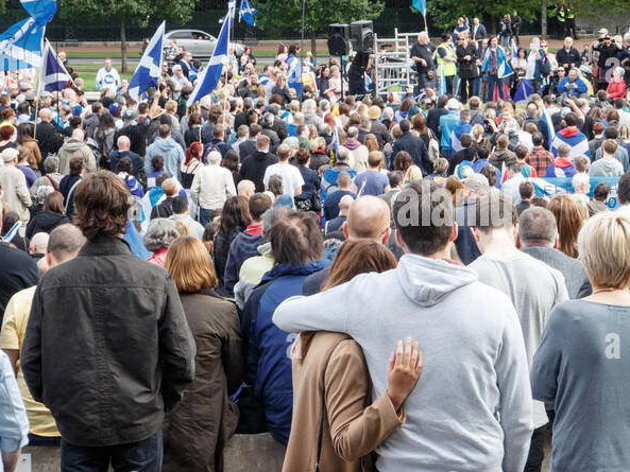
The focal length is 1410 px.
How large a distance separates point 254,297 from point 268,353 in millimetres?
260

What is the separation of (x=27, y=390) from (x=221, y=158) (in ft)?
31.2

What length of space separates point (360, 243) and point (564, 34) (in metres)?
49.5

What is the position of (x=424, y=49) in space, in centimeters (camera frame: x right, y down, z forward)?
(230, -393, 2974)

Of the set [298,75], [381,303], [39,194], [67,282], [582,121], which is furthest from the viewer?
[298,75]

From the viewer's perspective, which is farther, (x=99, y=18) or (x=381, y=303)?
(x=99, y=18)

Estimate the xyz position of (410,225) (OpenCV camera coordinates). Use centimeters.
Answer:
(30, -3, 438)

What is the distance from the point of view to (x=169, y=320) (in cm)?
557

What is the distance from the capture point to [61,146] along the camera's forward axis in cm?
1700

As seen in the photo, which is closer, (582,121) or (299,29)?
(582,121)

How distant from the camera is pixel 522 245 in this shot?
21.1 feet

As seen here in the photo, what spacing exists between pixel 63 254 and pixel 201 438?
1120mm

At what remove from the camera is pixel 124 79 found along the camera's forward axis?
147ft

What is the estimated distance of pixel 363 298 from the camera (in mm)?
4398

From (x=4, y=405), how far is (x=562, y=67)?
29.0m

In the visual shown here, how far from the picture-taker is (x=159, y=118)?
17387mm

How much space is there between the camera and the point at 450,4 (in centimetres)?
4972

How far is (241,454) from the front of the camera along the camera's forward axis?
250 inches

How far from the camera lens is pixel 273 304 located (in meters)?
6.23

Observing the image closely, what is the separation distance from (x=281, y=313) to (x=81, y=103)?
17105 millimetres

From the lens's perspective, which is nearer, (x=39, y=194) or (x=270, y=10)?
(x=39, y=194)

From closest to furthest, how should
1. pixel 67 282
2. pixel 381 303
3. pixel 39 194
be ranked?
pixel 381 303 → pixel 67 282 → pixel 39 194

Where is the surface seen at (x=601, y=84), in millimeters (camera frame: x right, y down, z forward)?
(6509, -3463, 31792)
